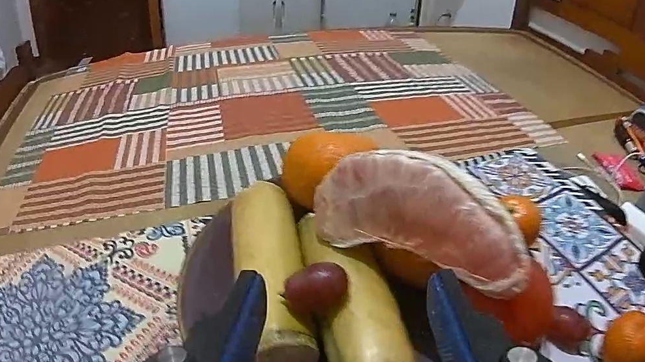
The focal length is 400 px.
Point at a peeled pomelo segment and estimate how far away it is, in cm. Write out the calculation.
Position in the image: (418, 203)
Edges: (415, 252), (445, 159)
Size in the image = sqrt((445 - 415)^2 + (252 - 159)^2) = 98 px
Physical size: about 4.1 cm
Distance = focal length * physical size / size in the image = 400 * 4.1 / 98 = 16.7 cm
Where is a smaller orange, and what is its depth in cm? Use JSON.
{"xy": [632, 338], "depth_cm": 16.0}
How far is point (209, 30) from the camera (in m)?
1.885
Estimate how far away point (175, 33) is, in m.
1.822
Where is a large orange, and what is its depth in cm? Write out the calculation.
Position in the image: (313, 153)
Edges: (285, 190), (348, 132)
Size in the image = sqrt((348 - 285)^2 + (190 - 132)^2) = 86 px
Physical size: about 5.0 cm
Distance = focal length * physical size / size in the image = 400 * 5.0 / 86 = 23.3 cm
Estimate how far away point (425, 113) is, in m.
0.825
